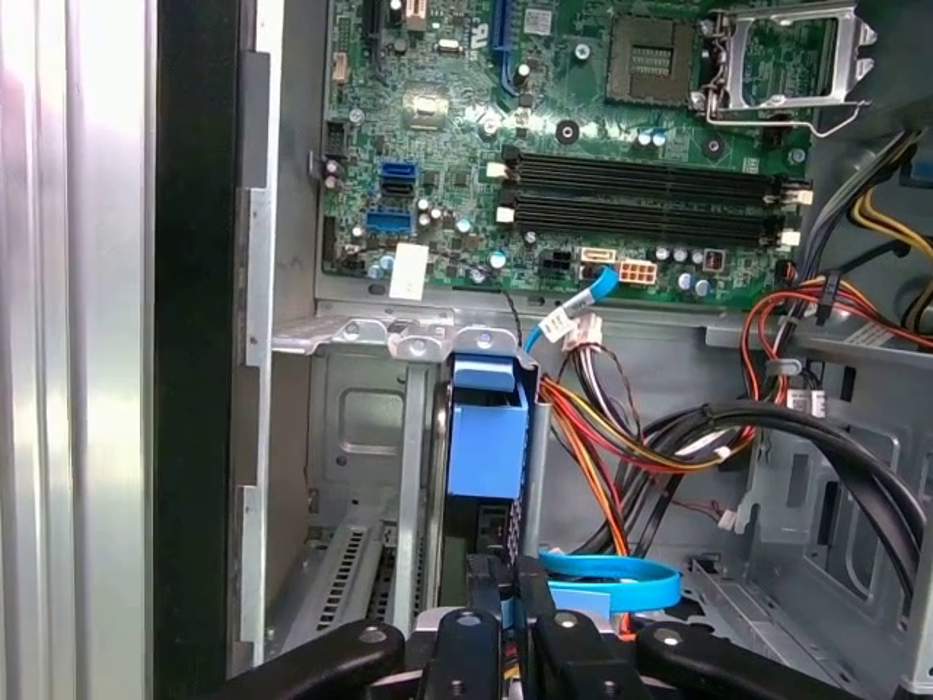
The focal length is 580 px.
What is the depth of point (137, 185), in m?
0.302
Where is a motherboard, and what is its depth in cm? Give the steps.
Position in the image: (529, 139)
Edge pixels: (325, 129), (807, 159)
Size in pixels = sqrt((807 - 325)^2 + (159 - 129)^2) = 483 px
Actual size: about 24.1 cm
Distance from the camera = focal length * actual size / size in pixels = 580 * 24.1 / 483 = 28.9 cm
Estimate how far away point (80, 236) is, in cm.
30.4
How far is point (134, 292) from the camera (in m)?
0.309
